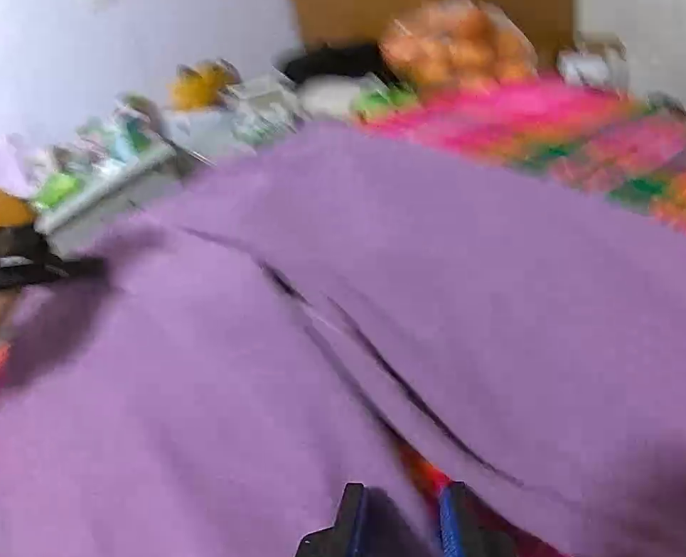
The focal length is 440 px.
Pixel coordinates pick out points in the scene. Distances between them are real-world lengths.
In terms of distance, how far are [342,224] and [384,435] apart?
0.144 metres

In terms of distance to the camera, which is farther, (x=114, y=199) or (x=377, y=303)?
(x=114, y=199)

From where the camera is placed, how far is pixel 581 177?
0.912ft

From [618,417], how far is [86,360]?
0.883 ft

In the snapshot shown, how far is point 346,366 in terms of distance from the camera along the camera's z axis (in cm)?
17.1

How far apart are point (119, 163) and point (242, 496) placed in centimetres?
119.8

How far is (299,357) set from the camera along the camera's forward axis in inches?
7.03

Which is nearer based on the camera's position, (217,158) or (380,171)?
(380,171)

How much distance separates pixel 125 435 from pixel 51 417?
0.067 m

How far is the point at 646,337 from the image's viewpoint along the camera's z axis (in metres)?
0.147

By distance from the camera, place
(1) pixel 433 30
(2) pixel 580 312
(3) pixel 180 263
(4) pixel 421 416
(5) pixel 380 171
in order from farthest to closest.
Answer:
(1) pixel 433 30
(5) pixel 380 171
(3) pixel 180 263
(2) pixel 580 312
(4) pixel 421 416

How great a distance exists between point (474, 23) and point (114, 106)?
4.021ft

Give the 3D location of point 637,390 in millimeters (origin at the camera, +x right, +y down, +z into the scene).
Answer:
(107, 36, 129)

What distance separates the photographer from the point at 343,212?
26.7cm

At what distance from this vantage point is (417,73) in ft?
2.471

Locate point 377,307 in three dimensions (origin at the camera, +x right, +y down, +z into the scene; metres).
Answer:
(0.015, 0.013, 0.194)

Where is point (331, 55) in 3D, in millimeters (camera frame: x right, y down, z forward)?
(-39, -471, 831)

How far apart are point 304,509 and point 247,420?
0.154ft

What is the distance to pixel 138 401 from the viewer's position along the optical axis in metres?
0.187

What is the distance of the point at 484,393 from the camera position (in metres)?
0.145

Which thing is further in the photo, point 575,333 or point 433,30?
point 433,30

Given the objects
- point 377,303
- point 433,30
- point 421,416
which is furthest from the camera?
point 433,30

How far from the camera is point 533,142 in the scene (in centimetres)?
34.1
